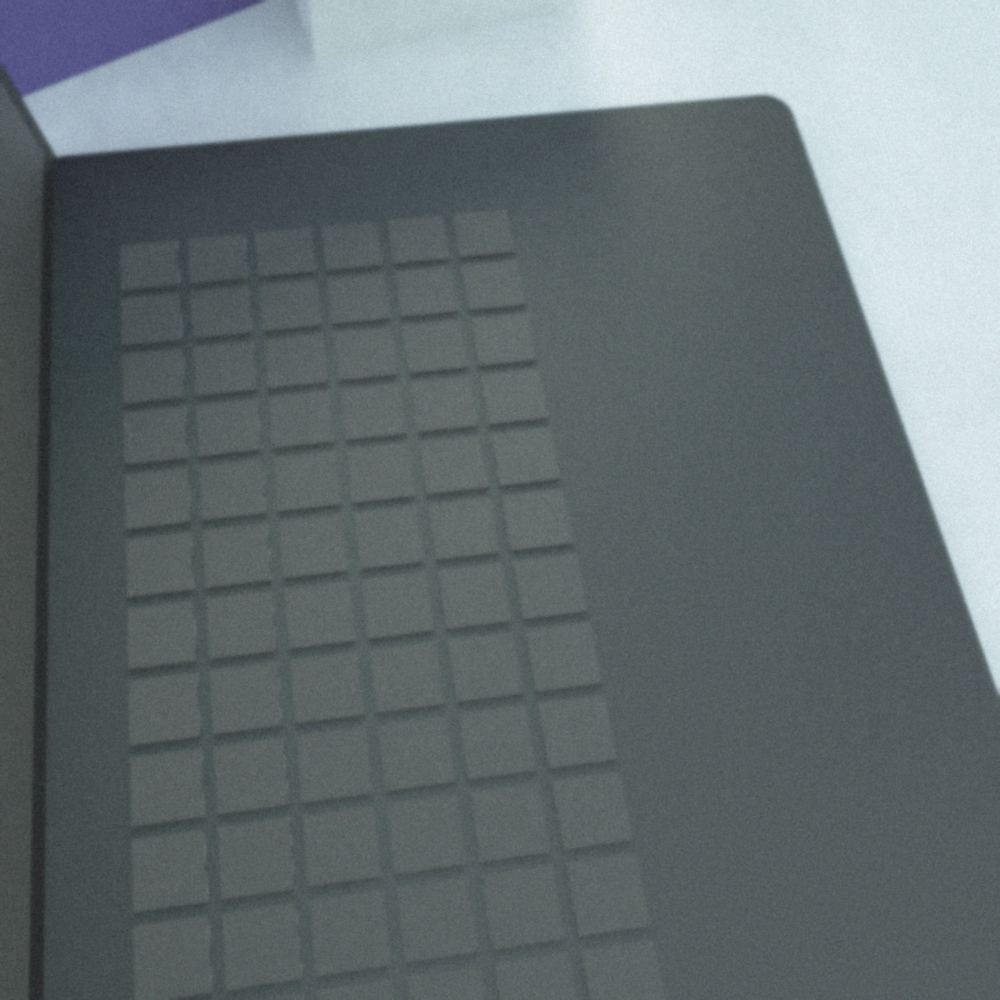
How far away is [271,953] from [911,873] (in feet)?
0.47

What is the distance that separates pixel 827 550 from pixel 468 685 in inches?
3.88

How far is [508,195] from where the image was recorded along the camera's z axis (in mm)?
395

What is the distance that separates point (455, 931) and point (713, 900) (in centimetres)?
5.8

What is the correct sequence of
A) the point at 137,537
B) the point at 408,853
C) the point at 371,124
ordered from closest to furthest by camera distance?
the point at 408,853 → the point at 137,537 → the point at 371,124

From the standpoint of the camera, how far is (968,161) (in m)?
0.42

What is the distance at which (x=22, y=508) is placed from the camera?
0.32 m

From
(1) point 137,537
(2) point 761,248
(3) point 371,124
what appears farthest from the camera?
(3) point 371,124

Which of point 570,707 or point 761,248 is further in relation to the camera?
point 761,248

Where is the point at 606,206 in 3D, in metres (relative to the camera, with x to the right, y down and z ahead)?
(0.031, -0.086, 0.394)

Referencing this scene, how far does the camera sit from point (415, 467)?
348 mm

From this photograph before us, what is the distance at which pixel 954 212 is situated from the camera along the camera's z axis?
414mm

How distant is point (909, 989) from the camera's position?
0.947 ft

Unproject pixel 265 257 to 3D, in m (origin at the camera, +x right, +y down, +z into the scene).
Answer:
(-0.067, -0.069, 0.379)

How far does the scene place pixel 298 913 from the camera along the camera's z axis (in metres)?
0.29

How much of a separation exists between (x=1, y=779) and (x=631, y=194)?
0.24 metres

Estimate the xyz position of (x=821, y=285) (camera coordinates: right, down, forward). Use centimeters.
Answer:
(9.2, -6.1, 38.2)

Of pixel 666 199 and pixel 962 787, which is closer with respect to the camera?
pixel 962 787

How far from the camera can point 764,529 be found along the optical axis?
1.125ft

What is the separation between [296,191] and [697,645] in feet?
0.59

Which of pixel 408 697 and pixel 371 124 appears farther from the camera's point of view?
pixel 371 124

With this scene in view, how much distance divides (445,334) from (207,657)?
11.1 centimetres

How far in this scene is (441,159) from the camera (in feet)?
1.32
